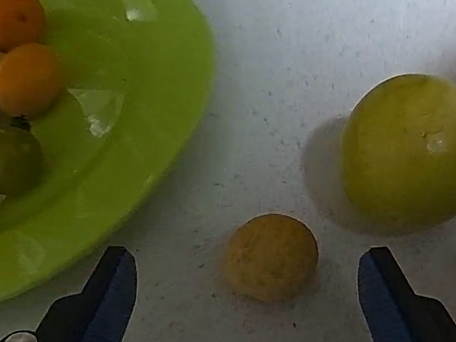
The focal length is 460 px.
If the green fruit at (414, 138) were pushed straight toward the small brownish-yellow fruit at (270, 262), which way would it move from the camera's view, right or left?
a) right
b) left
b
If a robot told to pick up whichever of the green fruit at (414, 138) or the small brownish-yellow fruit at (270, 262) is on the left grabbed the wrong one, which did it grab?
a) the small brownish-yellow fruit
b) the green fruit
b
Would the green plate at (130, 37) appear on the right or left if this photo were shown mirrored?
a) left
b) right
b
Scanning this photo from bottom to top, which of the small brownish-yellow fruit at (270, 262) or the green fruit at (414, 138) do you reach last?
a) the small brownish-yellow fruit
b) the green fruit
b
